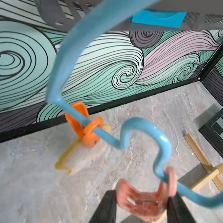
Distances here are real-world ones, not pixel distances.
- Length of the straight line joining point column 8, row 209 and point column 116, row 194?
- The distance is about 0.356 m.
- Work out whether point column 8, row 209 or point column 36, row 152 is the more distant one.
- Farther: point column 36, row 152
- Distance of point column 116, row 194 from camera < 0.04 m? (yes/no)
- no
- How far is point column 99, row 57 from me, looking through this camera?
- Maybe 0.410 m.
